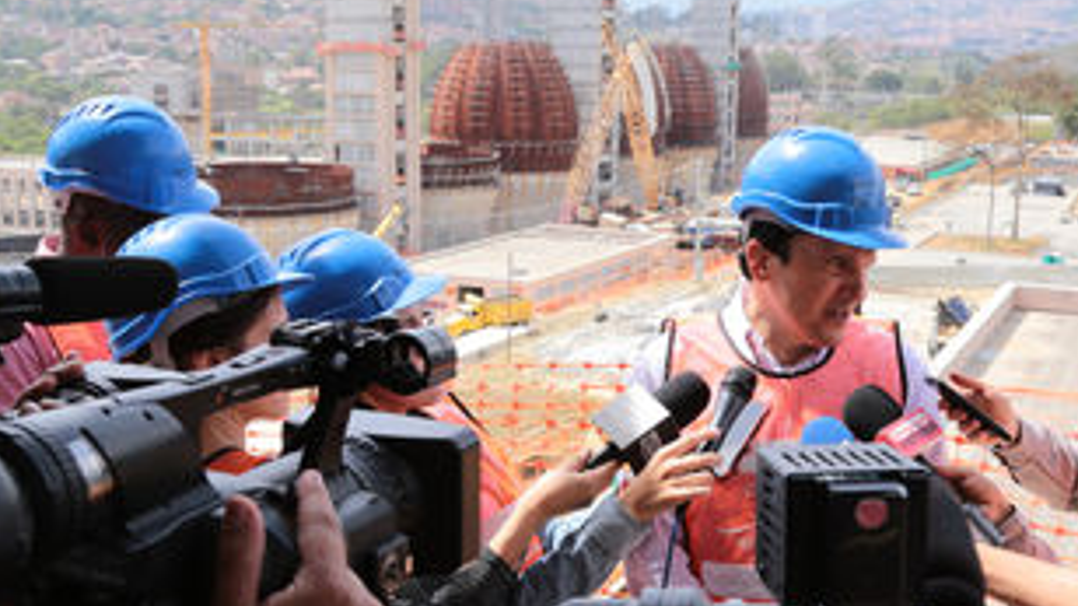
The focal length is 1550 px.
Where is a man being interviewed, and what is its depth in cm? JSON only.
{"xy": [782, 345], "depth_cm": 241.1}
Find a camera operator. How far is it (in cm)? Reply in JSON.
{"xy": [96, 222], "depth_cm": 265.5}
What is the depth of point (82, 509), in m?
0.989
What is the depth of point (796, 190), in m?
2.360
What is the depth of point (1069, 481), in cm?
245.8
